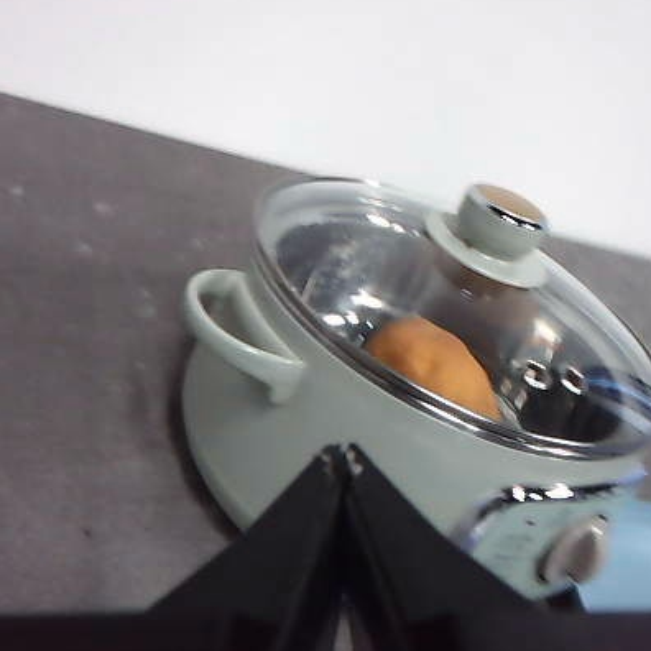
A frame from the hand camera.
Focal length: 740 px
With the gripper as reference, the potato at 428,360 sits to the right.
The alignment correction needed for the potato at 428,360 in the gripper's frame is 4.7 cm right and 9.0 cm down.
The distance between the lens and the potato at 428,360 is 40.0 cm.
